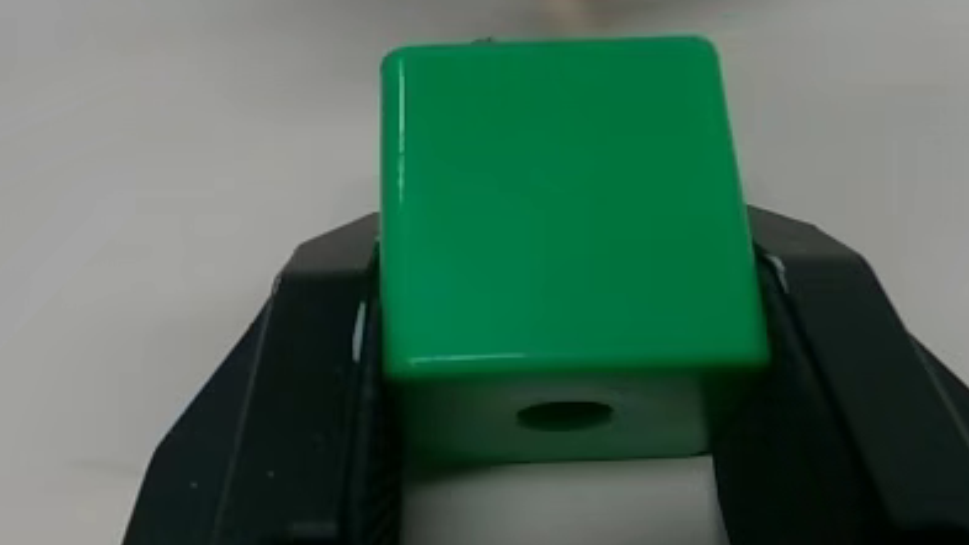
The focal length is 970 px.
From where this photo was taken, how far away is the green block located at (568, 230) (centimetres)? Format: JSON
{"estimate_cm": 6.8}
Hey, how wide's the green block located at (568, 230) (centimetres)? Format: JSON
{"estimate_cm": 2.6}
